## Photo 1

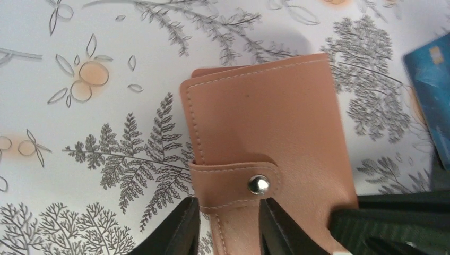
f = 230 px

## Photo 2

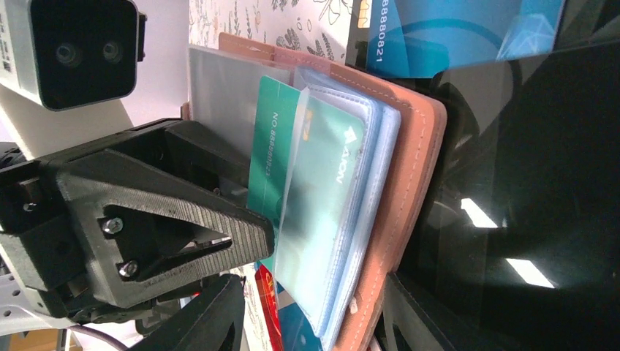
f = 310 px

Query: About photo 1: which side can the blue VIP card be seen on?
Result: Right
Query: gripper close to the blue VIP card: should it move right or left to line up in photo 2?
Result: Right
